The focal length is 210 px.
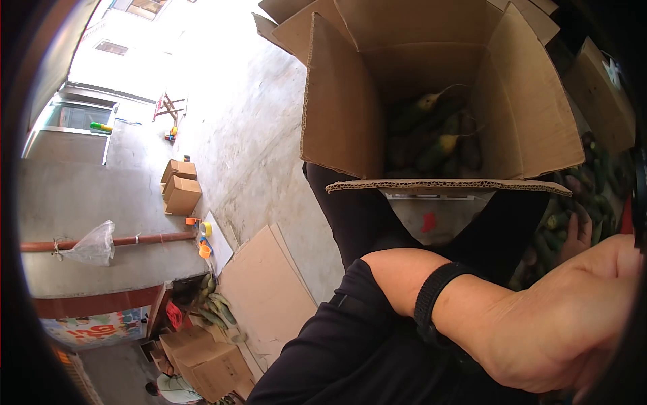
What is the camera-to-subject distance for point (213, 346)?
136.2 centimetres

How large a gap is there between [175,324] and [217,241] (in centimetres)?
104.1

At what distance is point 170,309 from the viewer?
122.3cm

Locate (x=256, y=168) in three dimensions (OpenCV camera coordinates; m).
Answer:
(-0.425, -0.187, 1.082)

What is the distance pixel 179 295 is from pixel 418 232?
7.839 feet

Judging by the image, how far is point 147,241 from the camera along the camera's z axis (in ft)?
3.19

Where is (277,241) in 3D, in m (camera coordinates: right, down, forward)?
(-0.285, 0.199, 1.008)

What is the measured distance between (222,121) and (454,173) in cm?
149.1

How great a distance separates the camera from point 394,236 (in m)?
0.44

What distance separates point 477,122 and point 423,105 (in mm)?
193

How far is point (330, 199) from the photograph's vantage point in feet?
1.35

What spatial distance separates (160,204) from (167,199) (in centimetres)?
13.2

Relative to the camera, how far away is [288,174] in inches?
38.29

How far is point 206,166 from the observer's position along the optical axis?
1.35 meters

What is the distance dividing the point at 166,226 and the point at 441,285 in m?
1.73

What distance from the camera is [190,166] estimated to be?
141.3 centimetres

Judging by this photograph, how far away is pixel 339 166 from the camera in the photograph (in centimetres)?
30.3

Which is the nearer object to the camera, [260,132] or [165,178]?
[260,132]

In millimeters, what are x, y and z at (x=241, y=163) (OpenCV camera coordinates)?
(-545, -230, 1138)
